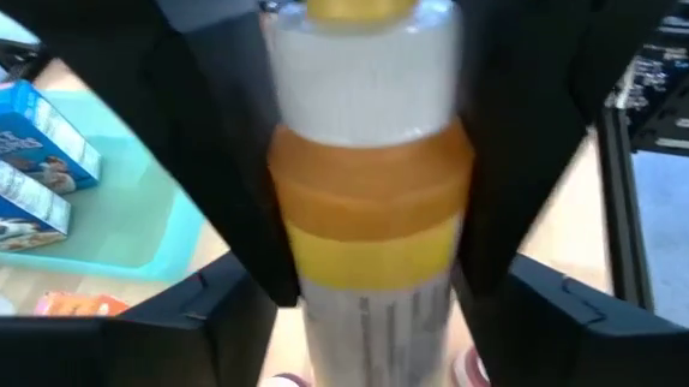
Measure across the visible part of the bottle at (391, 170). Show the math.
True span ≈ 2.9 cm
Edge pixels: (270, 170), (469, 170)
Span in pixels = 469 - 270 = 199 px
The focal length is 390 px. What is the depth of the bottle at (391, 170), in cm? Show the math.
Distance = focal length × true span / span in pixels = 390 × 2.9 / 199 = 5.7 cm
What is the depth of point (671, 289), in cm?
106.0
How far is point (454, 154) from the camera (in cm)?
5.4
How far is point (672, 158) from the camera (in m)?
1.259
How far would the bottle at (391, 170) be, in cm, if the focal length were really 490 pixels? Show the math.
Distance = focal length × true span / span in pixels = 490 × 2.9 / 199 = 7.1 cm
